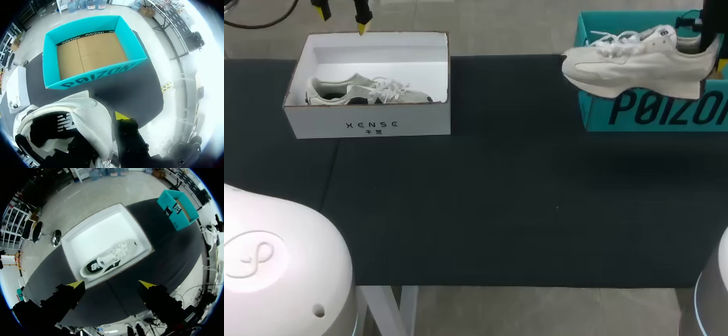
- farther-by the spot at [101, 193] vs the white box at pixel [101, 234]: 83 cm.
- farther-by the spot at [87, 205] vs the spot at [120, 283]: 85 cm.
- farther-by the spot at [50, 241] vs the spot at [98, 216]: 86 cm.
- farther-by the spot at [129, 200] vs the spot at [148, 224]: 75 cm.
- straight-line distance the spot at [98, 216] to the white box at pixel [101, 234]: 11 cm.
- dist the spot at [148, 224] to the spot at [101, 193]: 151 cm.
- distance between the spot at [129, 200] and the spot at [120, 283]: 145 cm.
